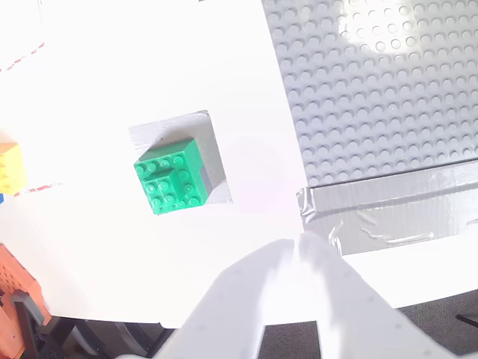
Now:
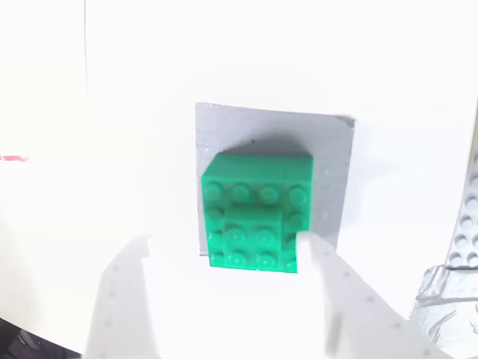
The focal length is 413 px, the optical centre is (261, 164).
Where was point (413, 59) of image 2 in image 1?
[228, 66]
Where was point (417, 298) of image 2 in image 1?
[301, 215]
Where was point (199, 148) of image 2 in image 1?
[137, 150]
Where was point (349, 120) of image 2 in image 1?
[204, 111]
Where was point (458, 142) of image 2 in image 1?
[276, 103]
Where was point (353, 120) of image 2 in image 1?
[206, 110]
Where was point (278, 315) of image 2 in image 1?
[216, 244]
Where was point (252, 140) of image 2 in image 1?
[161, 138]
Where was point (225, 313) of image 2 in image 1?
[186, 251]
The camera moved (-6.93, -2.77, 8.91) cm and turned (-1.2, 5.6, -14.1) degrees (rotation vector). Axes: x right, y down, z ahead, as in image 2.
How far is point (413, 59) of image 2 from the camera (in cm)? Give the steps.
In image 1: (228, 66)
Lens distortion: too large to triangulate
Depth by eye ≈ 11.2 cm
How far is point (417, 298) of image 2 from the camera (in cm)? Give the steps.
In image 1: (301, 215)
Lens distortion: too large to triangulate
Depth by eye ≈ 14.4 cm
